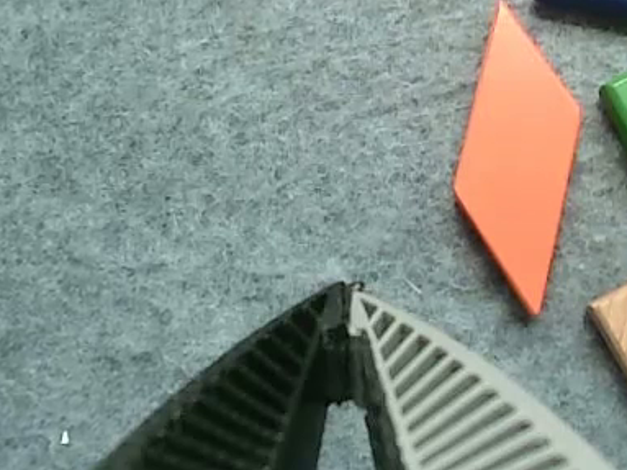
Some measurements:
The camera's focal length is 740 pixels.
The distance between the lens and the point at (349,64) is 7.3 inches.
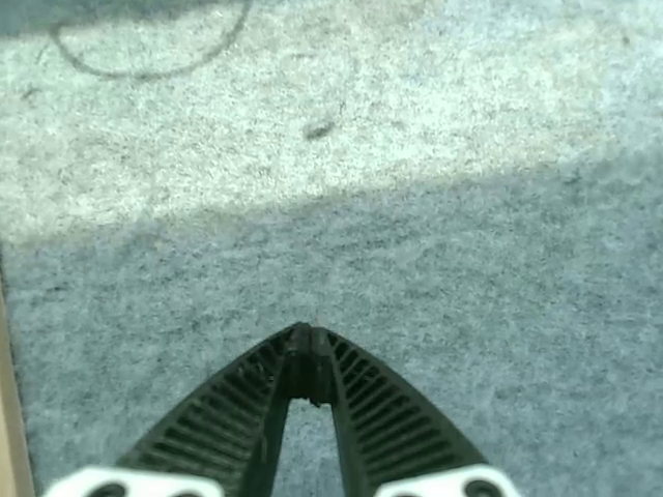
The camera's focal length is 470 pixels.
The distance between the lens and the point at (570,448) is 6.2 inches.
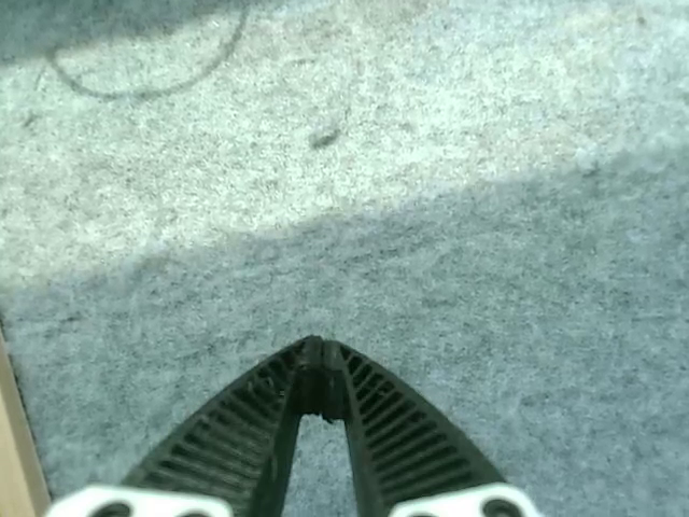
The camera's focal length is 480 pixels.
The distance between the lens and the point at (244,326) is 6.9 inches.
